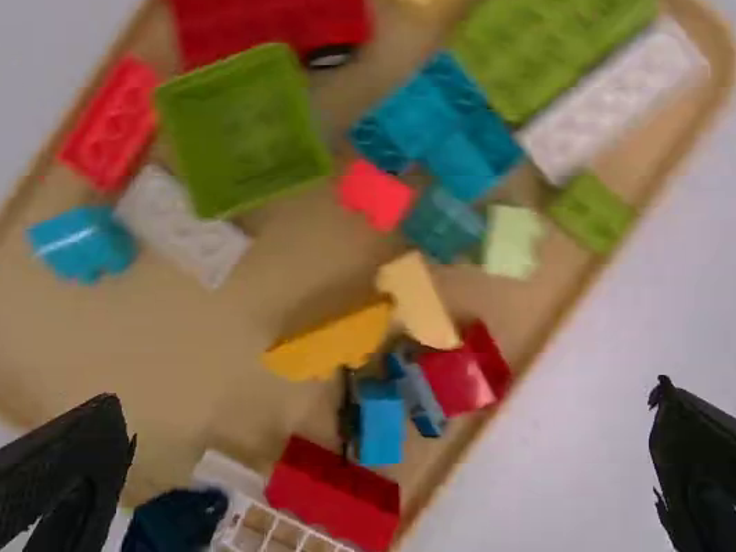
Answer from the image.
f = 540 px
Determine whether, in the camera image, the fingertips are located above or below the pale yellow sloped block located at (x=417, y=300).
below
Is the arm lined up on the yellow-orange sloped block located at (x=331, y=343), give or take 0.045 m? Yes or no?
no
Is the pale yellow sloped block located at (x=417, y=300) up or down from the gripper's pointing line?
down
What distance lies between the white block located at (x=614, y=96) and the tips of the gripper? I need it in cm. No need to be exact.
roughly 22 cm
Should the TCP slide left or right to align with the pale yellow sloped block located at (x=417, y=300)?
right
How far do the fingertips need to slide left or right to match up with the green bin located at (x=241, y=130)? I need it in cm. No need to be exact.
7 cm to the left
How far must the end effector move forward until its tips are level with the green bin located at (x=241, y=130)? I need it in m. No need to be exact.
roughly 0.17 m
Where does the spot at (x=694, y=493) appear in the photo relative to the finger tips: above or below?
below
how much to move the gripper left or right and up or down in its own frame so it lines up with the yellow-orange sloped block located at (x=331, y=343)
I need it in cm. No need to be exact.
3 cm to the left / 9 cm down
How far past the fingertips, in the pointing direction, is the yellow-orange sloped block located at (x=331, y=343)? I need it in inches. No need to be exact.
roughly 5 in
